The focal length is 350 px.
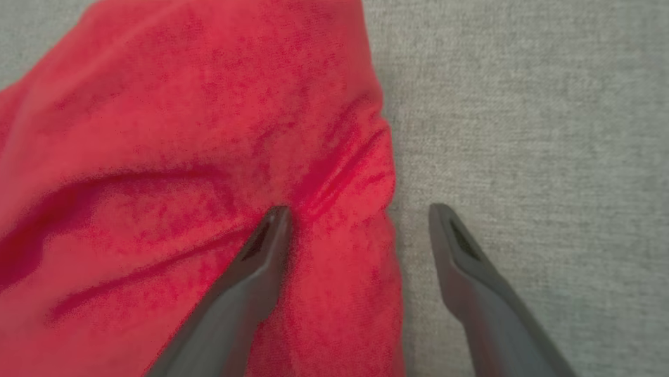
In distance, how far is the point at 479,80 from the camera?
0.112m

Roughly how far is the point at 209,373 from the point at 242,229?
0.159 feet

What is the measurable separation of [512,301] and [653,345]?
5.2 centimetres

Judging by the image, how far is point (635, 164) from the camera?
0.094 meters

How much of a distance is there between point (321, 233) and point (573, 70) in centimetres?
9.4

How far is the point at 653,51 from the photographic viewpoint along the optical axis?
3.90 inches

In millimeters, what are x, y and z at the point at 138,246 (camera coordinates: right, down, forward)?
(-58, 17, 104)

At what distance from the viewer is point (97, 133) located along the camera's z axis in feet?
0.325

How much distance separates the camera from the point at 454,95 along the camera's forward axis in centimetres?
11.3

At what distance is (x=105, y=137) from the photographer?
99 mm

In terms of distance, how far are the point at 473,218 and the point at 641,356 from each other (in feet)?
0.181

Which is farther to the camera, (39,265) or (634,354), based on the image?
(39,265)

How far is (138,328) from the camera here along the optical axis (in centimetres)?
10.3

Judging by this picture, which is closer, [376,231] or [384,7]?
[376,231]

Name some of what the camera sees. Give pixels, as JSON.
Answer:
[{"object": "garment", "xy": [178, 146]}]

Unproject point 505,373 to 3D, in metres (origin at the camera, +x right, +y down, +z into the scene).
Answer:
(0.030, 0.033, 0.059)

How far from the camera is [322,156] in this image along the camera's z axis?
0.339ft

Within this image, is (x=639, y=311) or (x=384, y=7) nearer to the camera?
(x=639, y=311)
